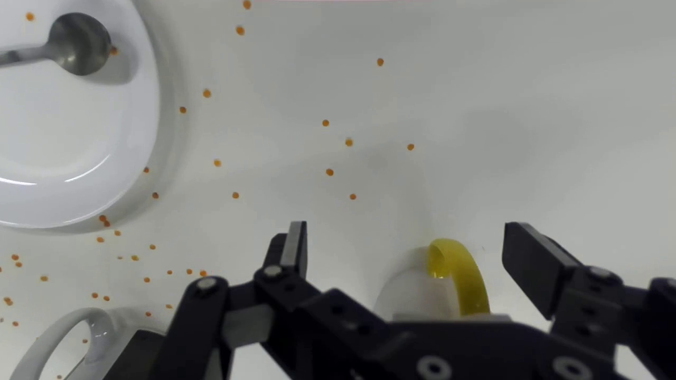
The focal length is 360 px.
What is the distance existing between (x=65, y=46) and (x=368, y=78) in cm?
17.1

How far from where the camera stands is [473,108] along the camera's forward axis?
0.231 metres

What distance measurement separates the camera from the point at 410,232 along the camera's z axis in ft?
0.855

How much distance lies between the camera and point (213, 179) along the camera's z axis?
247 millimetres

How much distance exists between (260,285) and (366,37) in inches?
6.61

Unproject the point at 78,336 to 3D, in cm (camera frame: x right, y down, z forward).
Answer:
(-20.4, 11.8, 29.0)

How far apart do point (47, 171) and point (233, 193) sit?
120mm

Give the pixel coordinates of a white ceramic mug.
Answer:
(422, 298)

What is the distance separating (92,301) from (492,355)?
302 millimetres

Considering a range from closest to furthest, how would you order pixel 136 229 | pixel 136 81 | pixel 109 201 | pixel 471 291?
pixel 471 291, pixel 136 81, pixel 109 201, pixel 136 229

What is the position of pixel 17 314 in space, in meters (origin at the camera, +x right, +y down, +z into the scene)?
(-0.246, 0.097, 0.282)

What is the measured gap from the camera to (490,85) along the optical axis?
0.227 metres

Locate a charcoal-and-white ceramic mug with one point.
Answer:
[130,358]

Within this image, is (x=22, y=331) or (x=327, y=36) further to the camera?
(x=22, y=331)

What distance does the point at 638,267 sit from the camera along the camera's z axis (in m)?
0.271

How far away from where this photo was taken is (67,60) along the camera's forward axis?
0.202 meters

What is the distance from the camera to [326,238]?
0.859ft

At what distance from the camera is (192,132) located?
0.236 meters

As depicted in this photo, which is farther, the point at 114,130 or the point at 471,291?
the point at 114,130
